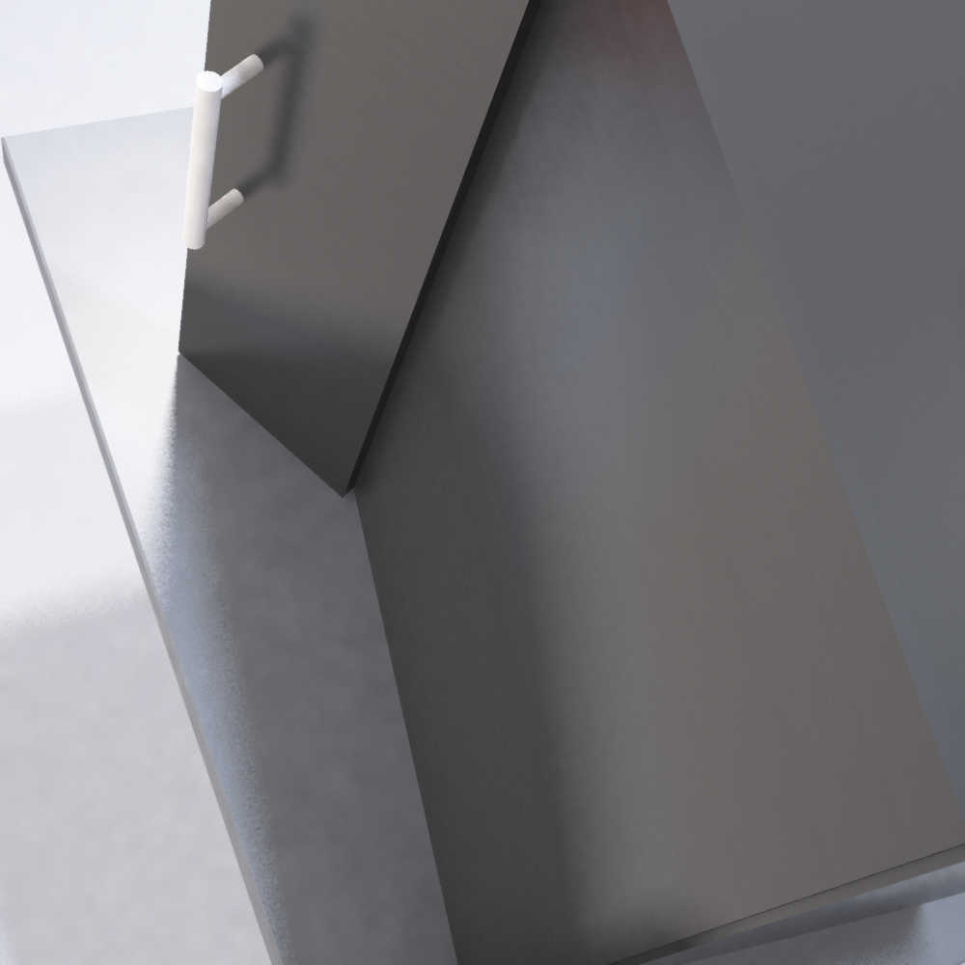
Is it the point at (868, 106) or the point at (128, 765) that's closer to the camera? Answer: The point at (868, 106).
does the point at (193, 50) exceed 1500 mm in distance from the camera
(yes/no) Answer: Yes.
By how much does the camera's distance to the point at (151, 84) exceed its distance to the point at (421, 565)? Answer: ~1149 mm.
